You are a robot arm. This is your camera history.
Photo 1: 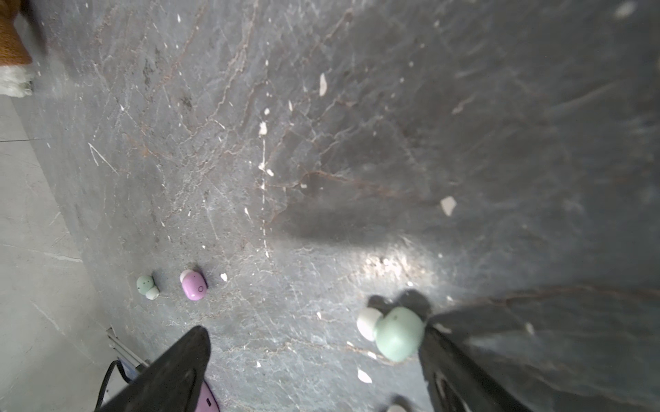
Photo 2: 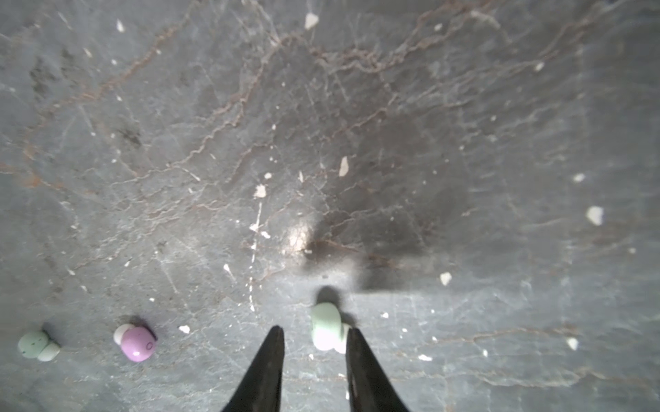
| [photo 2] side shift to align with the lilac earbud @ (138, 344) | 0.114 meters to the left |
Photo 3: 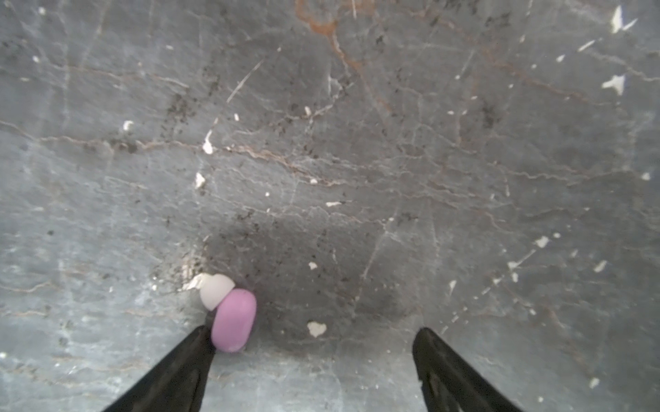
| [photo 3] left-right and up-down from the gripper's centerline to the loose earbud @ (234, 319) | 0.029 meters to the left, then 0.015 meters up |
